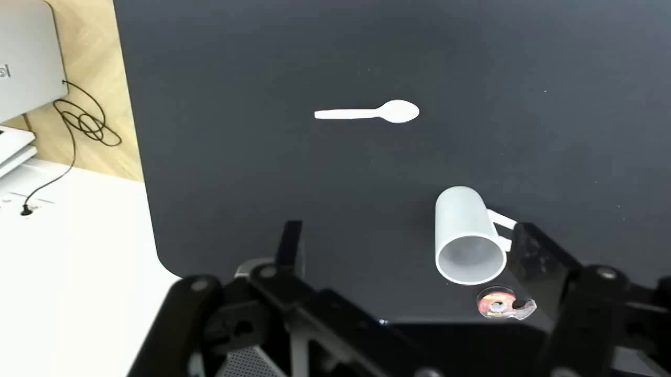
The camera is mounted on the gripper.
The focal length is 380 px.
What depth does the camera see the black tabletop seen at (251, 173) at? 62.8 cm
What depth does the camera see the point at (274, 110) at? 56.2 cm
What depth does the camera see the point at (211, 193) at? 66.5 cm
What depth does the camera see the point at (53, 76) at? 140.2 cm
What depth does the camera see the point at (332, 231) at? 66.4 cm
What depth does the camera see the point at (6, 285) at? 117.4 cm
